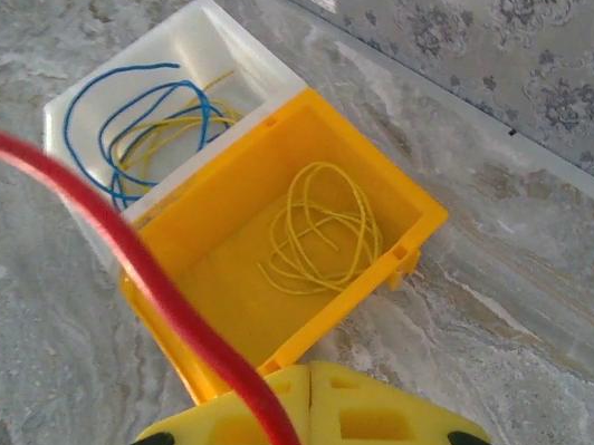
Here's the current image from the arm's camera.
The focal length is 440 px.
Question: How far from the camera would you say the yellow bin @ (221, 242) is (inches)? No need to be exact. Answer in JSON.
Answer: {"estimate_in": 13}

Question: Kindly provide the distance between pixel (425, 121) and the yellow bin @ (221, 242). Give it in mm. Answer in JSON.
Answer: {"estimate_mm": 186}

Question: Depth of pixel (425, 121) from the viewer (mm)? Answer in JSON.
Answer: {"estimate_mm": 344}

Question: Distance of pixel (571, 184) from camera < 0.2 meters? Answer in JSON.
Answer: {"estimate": false}

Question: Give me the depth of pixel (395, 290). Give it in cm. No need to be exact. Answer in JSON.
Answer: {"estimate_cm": 30}

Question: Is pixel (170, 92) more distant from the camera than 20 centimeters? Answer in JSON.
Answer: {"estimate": true}

